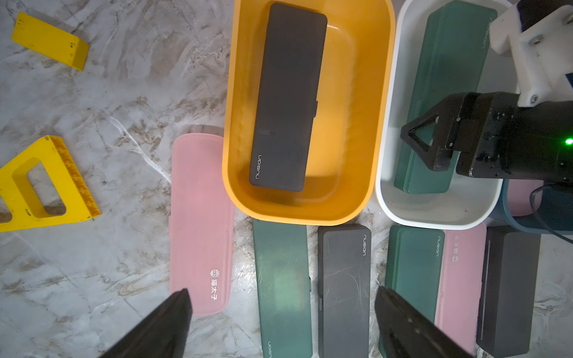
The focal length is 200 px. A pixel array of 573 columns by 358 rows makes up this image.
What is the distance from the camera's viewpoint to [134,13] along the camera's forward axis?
234 millimetres

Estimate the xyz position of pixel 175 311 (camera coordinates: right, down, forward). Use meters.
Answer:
(-0.044, 0.048, 0.081)

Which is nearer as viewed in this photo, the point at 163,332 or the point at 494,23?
the point at 163,332

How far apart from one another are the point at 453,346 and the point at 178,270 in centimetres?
27.0

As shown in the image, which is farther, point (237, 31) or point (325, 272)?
point (325, 272)

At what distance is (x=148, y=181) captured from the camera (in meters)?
0.254

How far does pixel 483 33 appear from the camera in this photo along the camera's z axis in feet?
0.735

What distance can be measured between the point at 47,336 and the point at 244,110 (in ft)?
1.200

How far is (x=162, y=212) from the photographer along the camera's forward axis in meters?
0.259

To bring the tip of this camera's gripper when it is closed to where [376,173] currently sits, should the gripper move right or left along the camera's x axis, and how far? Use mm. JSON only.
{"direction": "right", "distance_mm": 101}

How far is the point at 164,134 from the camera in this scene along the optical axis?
0.823ft

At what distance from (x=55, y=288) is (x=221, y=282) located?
206 mm

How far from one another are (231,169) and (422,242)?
272 millimetres

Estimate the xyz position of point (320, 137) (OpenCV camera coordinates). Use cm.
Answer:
(5.0, -6.1, 27.2)

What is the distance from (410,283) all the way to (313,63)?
301mm

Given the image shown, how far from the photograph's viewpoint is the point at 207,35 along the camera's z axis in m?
0.246

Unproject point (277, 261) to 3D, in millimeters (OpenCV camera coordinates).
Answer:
(-7, 91, 257)

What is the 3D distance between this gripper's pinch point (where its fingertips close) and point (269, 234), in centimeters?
16.0

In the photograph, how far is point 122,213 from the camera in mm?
252

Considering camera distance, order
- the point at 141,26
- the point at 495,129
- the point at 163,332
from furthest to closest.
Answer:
the point at 141,26 → the point at 495,129 → the point at 163,332

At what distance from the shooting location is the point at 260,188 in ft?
0.858

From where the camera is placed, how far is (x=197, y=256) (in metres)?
0.252

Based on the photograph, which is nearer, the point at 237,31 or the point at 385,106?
the point at 237,31

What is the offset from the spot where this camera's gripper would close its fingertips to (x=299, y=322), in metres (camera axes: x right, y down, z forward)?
(0.022, 0.121, 0.173)

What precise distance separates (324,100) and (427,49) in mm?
122

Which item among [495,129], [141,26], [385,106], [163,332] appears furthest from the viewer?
[141,26]

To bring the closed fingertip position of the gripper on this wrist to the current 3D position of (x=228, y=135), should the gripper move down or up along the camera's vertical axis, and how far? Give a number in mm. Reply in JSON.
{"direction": "up", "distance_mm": 96}
